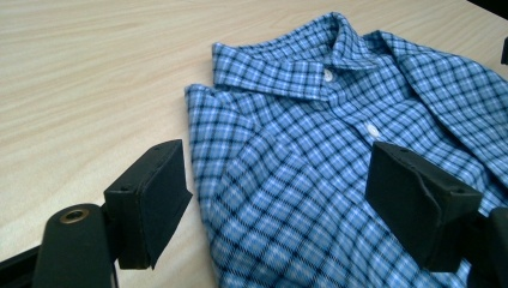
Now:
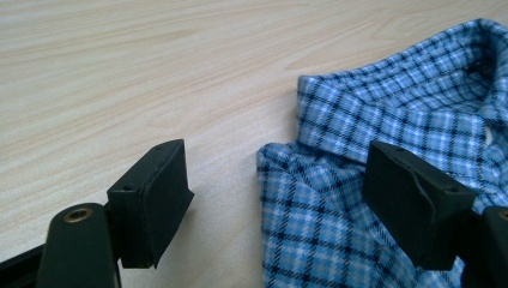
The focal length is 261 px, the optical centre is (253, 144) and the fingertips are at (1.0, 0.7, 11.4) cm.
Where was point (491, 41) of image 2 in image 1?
[338, 25]
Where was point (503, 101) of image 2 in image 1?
[336, 54]
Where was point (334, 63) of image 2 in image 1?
[241, 42]
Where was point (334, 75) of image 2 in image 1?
[239, 46]
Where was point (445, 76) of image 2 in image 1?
[314, 48]
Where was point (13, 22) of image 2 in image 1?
out of view
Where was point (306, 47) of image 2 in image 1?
[222, 33]
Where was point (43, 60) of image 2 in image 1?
[21, 43]
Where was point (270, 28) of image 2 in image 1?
[197, 21]
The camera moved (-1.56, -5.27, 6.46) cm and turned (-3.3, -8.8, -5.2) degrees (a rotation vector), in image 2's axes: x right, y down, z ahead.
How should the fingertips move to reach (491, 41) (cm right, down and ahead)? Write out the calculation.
Match in image 1: (338, 25)
Lens distortion: small
Corrected for the turn = (338, 25) rotated by (3.3, 8.8, 5.2) degrees = (401, 8)
Disparity in x = 401 − 491 = -90 px
Pixels from centre = 401 − 253 = 148 px
Depth = (focal length × move right − pixels from centre × move ahead) / disparity = (261 × (-1.56) − 148 × 6.46) / (-90) = (-407.16 − 956.08) / (-90) = -1363.24 / (-90) = 15.1 cm
Right of the camera = (x − centre x) × depth / focal length = (491 − 253) × 15.1 / 261 = 13.8 cm
Down from the camera = (y − centre y) × depth / focal length = (41 − 144) × 15.1 / 261 = -6.0 cm
From the fingertips = (right, down, depth) − fingertips = (13.8, -6.0, 15.1) − (1.0, 0.7, 11.4) = (12.8, -6.7, 3.7) cm
Would the fingertips close on that exact spot? no
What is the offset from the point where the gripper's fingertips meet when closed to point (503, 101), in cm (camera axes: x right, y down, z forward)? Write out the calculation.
Match in image 1: (336, 54)
Lens distortion: small
Corrected for the turn = (336, 54) rotated by (3.3, 8.8, 5.2) degrees = (395, 41)
Disparity in x = 395 − 503 = -108 px
Pixels from centre = 395 − 253 = 142 px
Depth = (focal length × move right − pixels from centre × move ahead) / disparity = (261 × (-1.56) − 142 × 6.46) / (-108) = (-407.16 − 917.32) / (-108) = -1324.48 / (-108) = 12.3 cm
Right of the camera = (x − centre x) × depth / focal length = (503 − 253) × 12.3 / 261 = 11.8 cm
Down from the camera = (y − centre y) × depth / focal length = (101 − 144) × 12.3 / 261 = -2.0 cm
From the fingertips = (right, down, depth) − fingertips = (11.8, -2.0, 12.3) − (1.0, 0.7, 11.4) = (10.8, -2.7, 0.9) cm
Would the fingertips close on that exact spot? no
